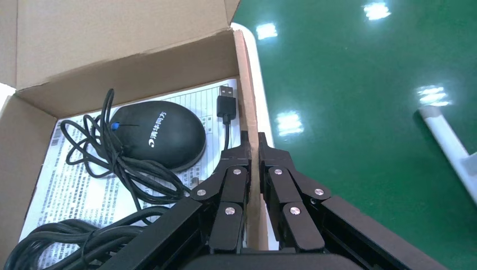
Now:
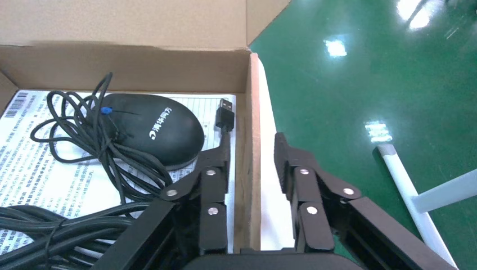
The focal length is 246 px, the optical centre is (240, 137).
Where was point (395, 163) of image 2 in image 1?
[440, 125]
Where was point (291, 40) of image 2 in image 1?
[317, 9]
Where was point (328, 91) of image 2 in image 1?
[360, 58]
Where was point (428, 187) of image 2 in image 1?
out of view
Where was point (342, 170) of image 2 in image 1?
[379, 137]
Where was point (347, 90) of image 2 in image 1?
[382, 53]
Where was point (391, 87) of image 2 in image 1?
[434, 43]
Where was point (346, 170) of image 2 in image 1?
[383, 137]
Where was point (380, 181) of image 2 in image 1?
[422, 146]
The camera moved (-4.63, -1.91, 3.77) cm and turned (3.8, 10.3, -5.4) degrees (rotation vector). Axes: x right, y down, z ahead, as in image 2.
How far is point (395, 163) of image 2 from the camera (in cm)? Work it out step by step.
Same point in image 1: (440, 125)
Lens distortion: small
With the camera's turn undone = (440, 125) rotated by (-3.8, -10.3, 5.4) degrees = (375, 157)
Shift in x = 375 - 395 = -20 px
Pixels from centre = 375 - 240 = 135 px
Depth = (focal length × move right - pixels from centre × move ahead) / shift = (246 × (-4.63) - 135 × 3.77) / (-20) = (-1138.98 - 508.95) / (-20) = -1647.93 / (-20) = 82.4 cm
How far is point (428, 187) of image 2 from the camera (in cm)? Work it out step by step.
Same point in image 1: out of view, so can't triangulate
Depth by eye ≈ 83.2 cm
